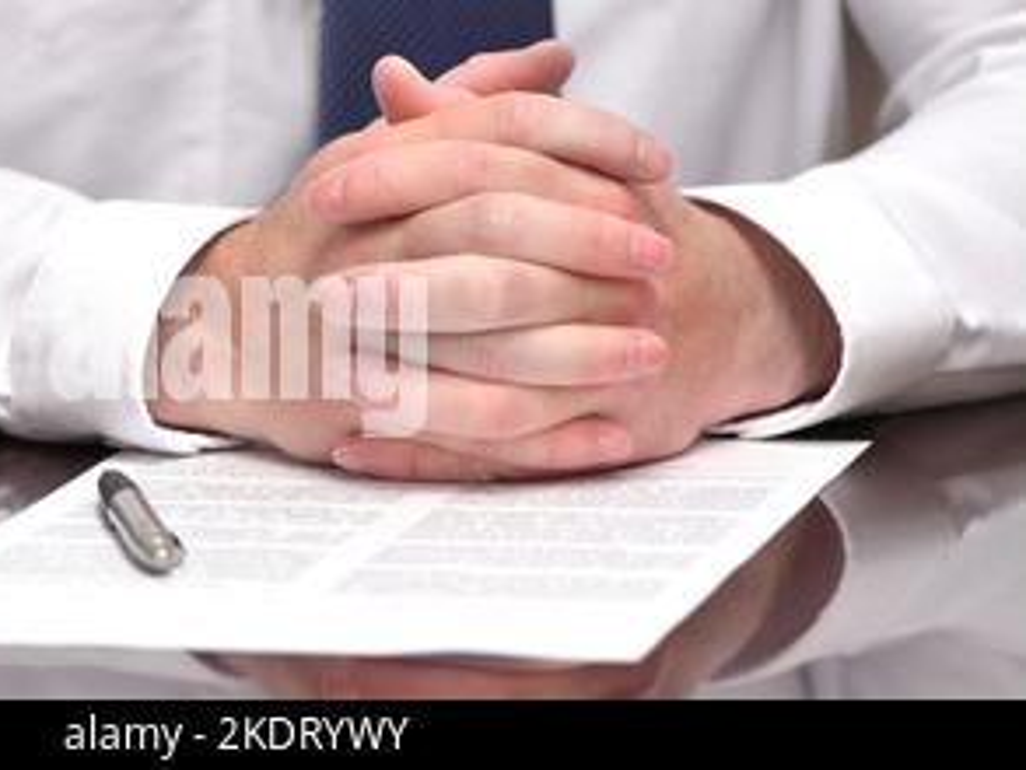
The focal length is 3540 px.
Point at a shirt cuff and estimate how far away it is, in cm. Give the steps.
Pixel: (852, 292)
Opposite edges: (803, 176), (887, 400)
Span in the image = √((887 - 803)² + (400 - 176)²) = 239 px
True span ≈ 8.4 cm
Distance from the camera = focal length · true span / span in the image = 3540 · 8.4 / 239 = 124.4 cm
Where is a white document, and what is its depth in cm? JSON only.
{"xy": [365, 561], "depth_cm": 105.7}
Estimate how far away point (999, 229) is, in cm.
130.7
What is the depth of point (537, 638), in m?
0.98
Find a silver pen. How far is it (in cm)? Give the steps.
Pixel: (138, 526)
Opposite edges: (103, 474), (169, 568)
Span in the image = √((169 - 103)² + (568 - 474)²) = 115 px
True span ≈ 3.5 cm
Distance from the camera = focal length · true span / span in the image = 3540 · 3.5 / 115 = 107.7 cm
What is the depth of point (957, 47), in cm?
148.7
